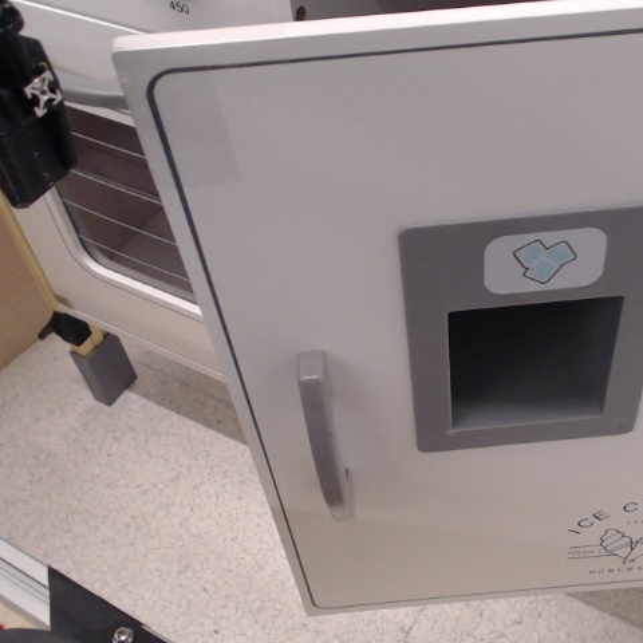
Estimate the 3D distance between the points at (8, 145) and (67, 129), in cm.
2.5
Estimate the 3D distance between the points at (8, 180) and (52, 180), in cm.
1.9
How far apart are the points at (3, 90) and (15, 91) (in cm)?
0.5
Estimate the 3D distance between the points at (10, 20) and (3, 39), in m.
0.005
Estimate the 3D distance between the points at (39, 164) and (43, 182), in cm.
0.7
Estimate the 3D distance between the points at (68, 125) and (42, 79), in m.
0.03
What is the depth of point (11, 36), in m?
0.22
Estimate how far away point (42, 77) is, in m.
0.23
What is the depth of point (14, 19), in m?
0.22
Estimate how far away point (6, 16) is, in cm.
22.0
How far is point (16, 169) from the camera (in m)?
0.25
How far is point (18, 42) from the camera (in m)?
0.23
